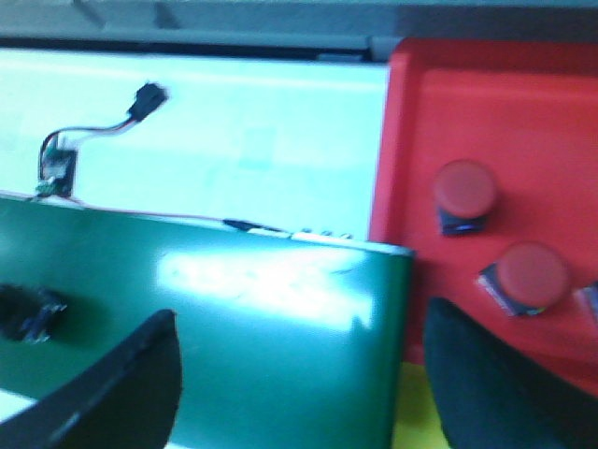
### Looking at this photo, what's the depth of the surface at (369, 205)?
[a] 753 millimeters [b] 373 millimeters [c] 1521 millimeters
b

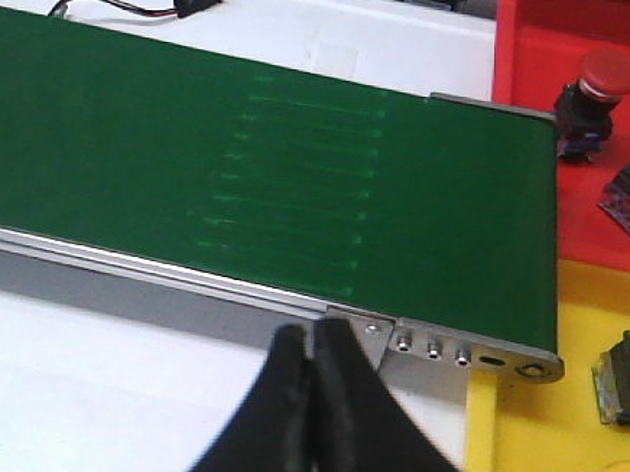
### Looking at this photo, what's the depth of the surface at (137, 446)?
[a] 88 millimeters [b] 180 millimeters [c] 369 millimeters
c

